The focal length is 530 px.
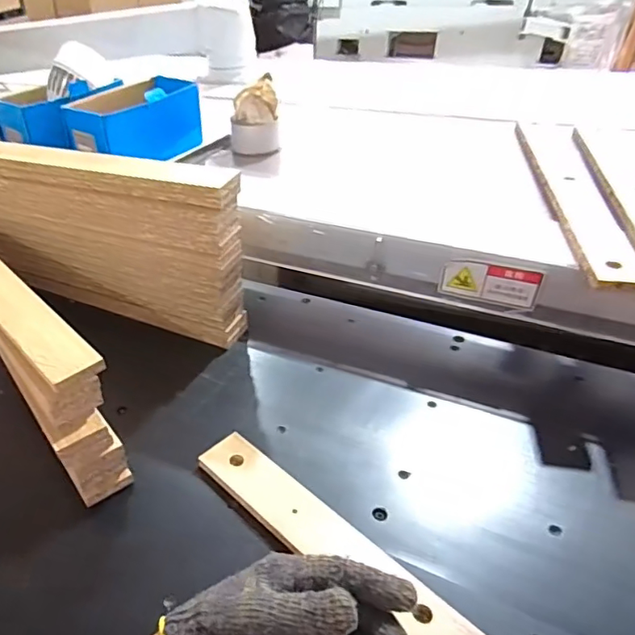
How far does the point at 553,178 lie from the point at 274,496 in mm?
548

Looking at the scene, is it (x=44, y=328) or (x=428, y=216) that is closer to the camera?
(x=44, y=328)

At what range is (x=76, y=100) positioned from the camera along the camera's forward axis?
0.82m

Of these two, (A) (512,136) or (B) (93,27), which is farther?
(B) (93,27)

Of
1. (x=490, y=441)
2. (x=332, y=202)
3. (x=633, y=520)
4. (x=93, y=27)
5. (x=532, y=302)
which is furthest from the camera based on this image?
(x=93, y=27)

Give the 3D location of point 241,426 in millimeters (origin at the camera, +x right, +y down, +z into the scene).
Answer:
(-84, 117, 554)

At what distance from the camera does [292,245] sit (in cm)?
72.7

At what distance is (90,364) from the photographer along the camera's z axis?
1.483 ft

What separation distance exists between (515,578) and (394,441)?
0.533 feet

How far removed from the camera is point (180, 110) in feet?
2.87

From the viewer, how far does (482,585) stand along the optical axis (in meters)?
0.45

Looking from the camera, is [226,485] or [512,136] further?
[512,136]

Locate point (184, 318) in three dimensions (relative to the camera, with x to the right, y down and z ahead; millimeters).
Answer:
(-178, 3, 677)

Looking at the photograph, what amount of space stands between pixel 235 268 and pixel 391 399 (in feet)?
0.77

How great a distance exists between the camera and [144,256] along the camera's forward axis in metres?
0.66

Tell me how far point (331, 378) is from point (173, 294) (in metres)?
0.23

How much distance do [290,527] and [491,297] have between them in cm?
35.9

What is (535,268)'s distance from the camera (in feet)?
2.08

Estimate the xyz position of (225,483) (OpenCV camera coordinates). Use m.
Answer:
(-0.092, 0.162, 0.497)

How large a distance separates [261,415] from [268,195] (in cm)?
34.8

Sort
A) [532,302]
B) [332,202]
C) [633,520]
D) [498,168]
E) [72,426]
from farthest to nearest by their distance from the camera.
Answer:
1. [498,168]
2. [332,202]
3. [532,302]
4. [633,520]
5. [72,426]

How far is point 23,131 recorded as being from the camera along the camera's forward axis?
2.723ft

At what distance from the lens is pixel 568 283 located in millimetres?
625
